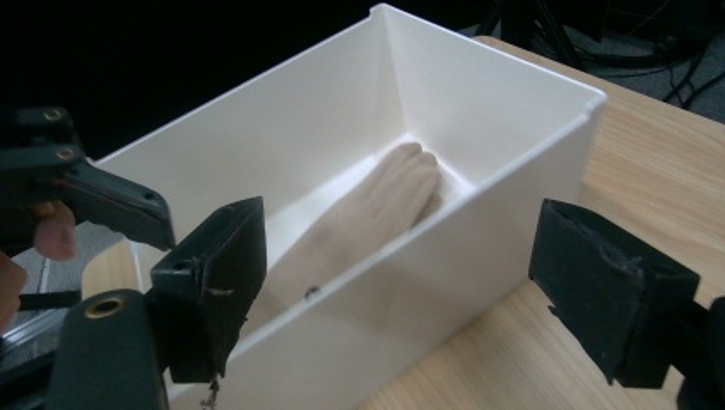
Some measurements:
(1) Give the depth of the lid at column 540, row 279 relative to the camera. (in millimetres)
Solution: not in the image
(2) quick q: the white box at column 479, row 197 under 300 mm from the cam?
Solution: yes
